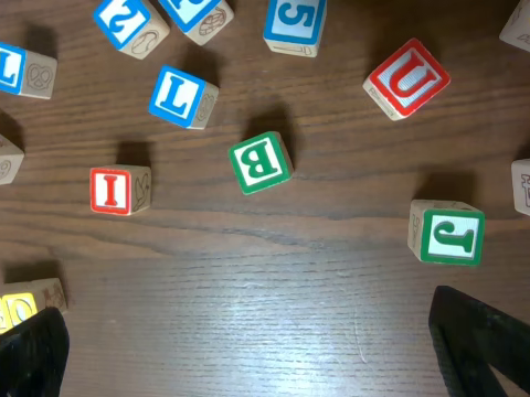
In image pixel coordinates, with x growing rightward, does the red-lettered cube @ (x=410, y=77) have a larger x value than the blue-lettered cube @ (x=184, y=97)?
yes
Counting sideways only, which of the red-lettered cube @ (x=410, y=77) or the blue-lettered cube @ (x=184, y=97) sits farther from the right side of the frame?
the blue-lettered cube
